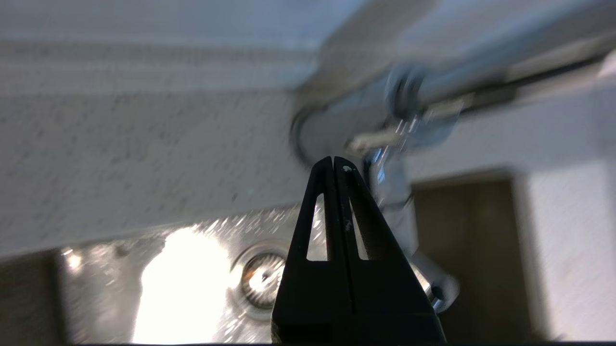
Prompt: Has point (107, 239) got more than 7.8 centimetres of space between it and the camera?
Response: yes

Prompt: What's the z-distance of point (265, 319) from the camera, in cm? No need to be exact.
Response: It's roughly 42 centimetres from the lens.

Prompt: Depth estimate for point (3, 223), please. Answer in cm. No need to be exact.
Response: 15 centimetres from the camera.

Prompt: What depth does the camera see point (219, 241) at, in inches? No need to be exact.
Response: 16 inches, roughly.

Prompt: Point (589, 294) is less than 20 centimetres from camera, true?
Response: no

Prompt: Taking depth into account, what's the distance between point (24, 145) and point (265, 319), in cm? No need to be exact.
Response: Roughly 35 centimetres.

